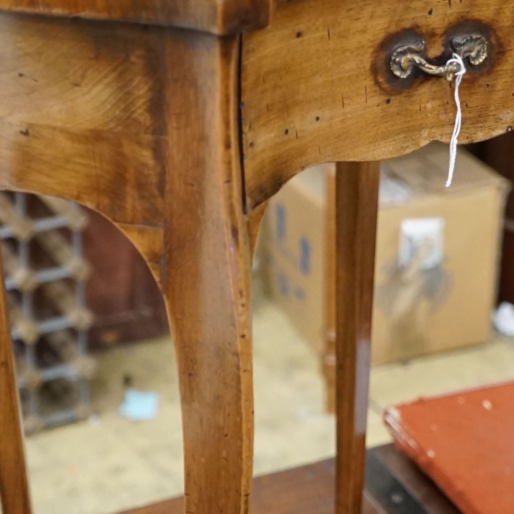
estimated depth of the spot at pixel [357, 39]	1045 mm
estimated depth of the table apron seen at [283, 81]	1023 mm
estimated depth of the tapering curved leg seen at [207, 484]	1048 mm
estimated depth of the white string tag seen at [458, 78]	1081 mm
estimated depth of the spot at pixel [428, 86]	1085 mm
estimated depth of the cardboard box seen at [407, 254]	2621 mm
